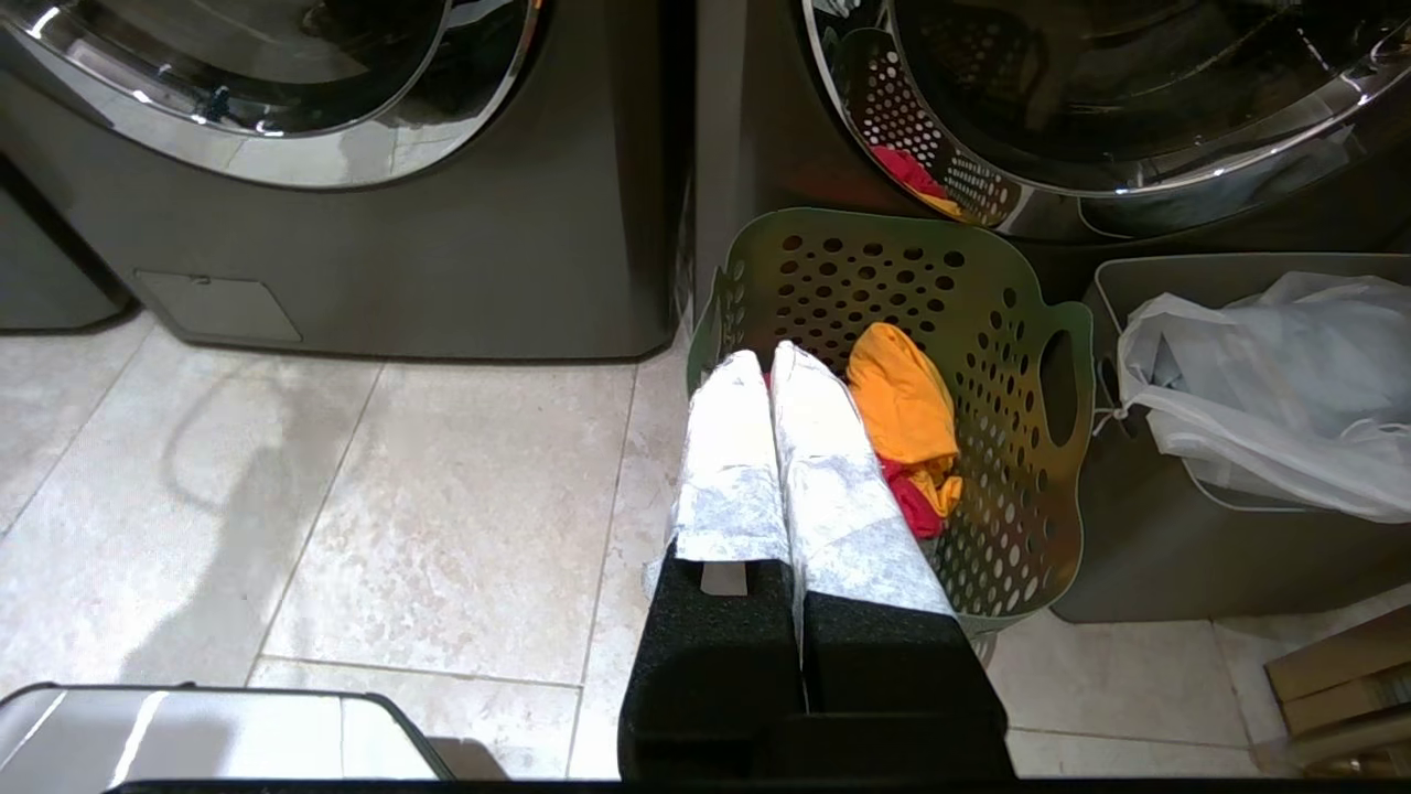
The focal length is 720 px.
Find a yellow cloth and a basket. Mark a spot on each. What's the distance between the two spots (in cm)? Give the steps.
Yellow cloth: pixel (904, 400), depth: about 72.4 cm
Basket: pixel (830, 271), depth: about 71.5 cm
Gap across the image: about 15.0 cm
Depth gap = 72.4 - 71.5 = 0.9 cm
Distance = sqrt(gap across the image^2 + depth gap^2) = sqrt(15.0^2 + 0.9^2) = 15.0 cm
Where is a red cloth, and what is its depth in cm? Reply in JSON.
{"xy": [904, 167], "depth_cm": 62.2}
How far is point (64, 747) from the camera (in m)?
0.45
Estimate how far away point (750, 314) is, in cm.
72.0
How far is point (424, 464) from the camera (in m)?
0.85
